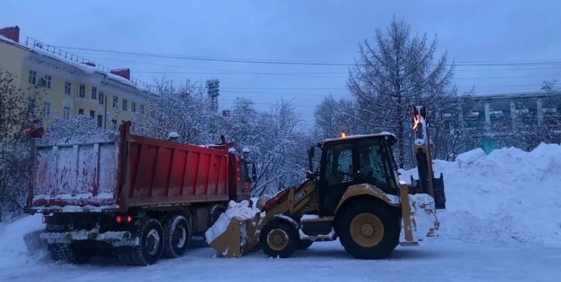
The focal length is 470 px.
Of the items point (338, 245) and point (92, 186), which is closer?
point (92, 186)

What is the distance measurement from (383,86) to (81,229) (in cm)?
1553

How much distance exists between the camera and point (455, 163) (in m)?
16.0

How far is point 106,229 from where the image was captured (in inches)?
372

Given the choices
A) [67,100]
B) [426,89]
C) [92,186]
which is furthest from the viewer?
[67,100]

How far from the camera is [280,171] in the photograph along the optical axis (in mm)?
30220

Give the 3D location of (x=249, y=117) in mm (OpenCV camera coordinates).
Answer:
(-1970, -1493, 30107)

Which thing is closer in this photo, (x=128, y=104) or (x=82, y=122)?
(x=82, y=122)

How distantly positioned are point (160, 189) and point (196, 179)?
1822 mm

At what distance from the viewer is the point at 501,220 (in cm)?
1223

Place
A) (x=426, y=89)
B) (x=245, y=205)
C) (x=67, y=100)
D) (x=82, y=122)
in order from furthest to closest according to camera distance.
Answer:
(x=67, y=100)
(x=82, y=122)
(x=426, y=89)
(x=245, y=205)

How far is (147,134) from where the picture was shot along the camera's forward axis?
26208mm

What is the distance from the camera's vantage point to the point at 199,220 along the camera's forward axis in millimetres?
12432

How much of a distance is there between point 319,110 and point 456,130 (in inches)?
986

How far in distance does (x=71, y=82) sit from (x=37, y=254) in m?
34.2

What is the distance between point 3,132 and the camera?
15.6m

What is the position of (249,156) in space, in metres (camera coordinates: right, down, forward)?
(-1.85, 0.96, 28.34)

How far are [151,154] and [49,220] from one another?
2.45 meters

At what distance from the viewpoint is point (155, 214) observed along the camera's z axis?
1064cm

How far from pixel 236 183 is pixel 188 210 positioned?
3.14 meters

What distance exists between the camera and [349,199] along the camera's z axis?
33.3 feet

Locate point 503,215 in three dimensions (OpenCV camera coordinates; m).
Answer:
(5.83, 1.96, 12.38)

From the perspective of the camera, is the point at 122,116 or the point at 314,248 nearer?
the point at 314,248
